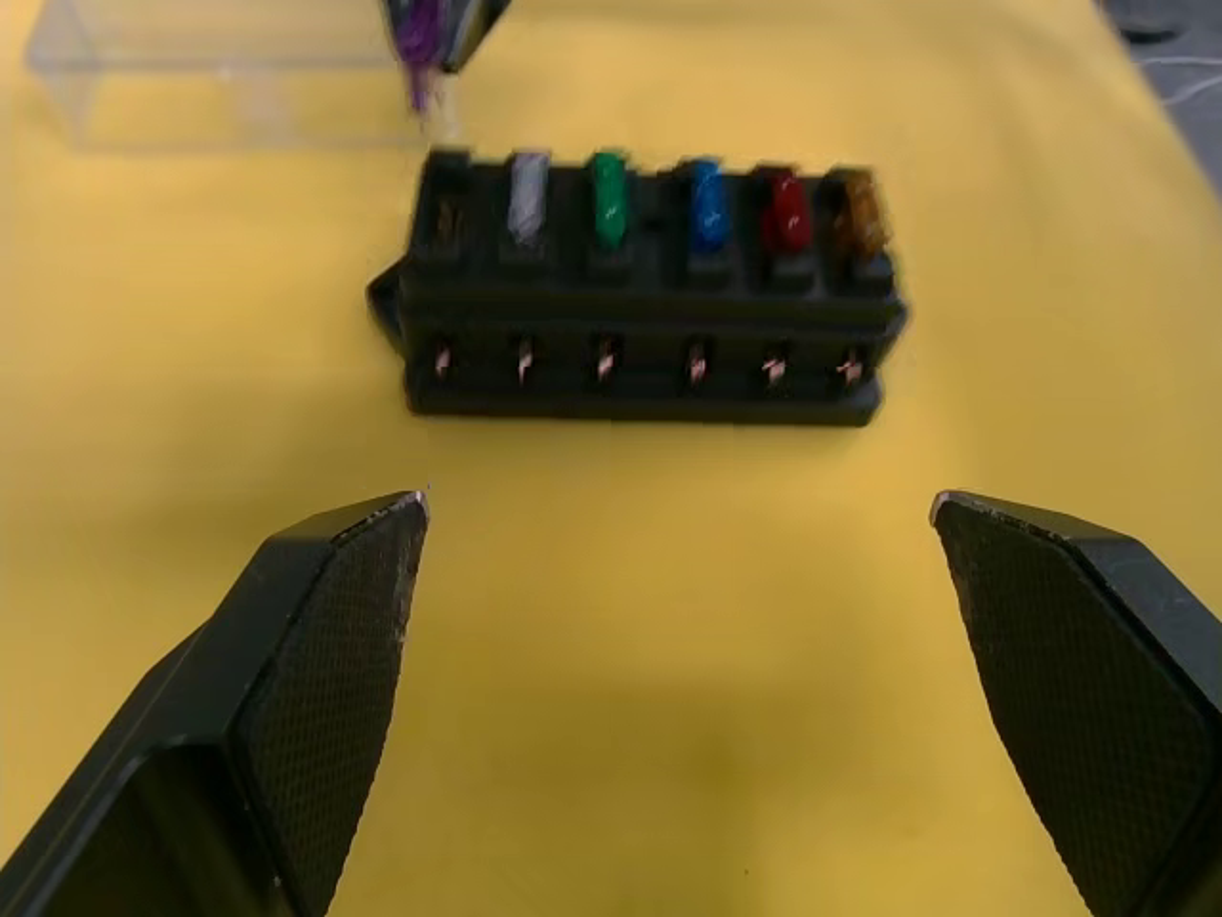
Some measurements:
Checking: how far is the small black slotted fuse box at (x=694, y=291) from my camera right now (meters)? approximately 0.130 m
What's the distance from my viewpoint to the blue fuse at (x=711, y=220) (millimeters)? approximately 131 mm
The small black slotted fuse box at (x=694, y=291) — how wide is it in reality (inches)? approximately 1.8 in
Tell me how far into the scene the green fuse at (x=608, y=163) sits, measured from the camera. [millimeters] approximately 136 mm
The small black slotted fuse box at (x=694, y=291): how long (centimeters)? approximately 10.1 cm
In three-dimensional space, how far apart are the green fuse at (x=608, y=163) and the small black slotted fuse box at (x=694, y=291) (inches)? approximately 1.2 in
